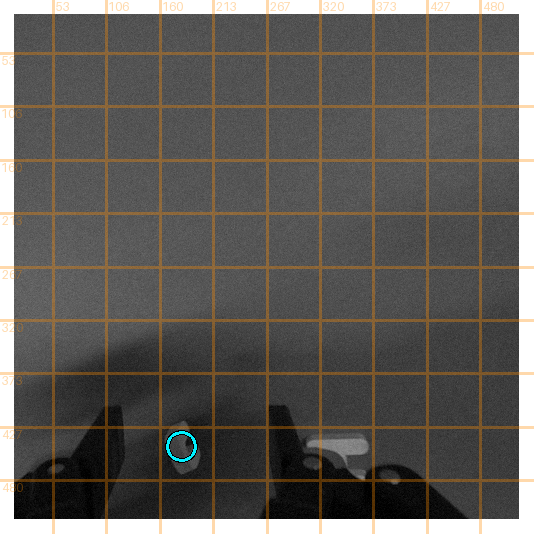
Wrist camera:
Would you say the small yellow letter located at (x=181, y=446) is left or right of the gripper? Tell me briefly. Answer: I'm going with left.
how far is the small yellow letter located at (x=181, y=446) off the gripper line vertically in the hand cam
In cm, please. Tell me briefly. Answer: Go 4.2 cm down.
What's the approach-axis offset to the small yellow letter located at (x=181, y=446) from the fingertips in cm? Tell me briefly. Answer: Roughly 5.5 cm.
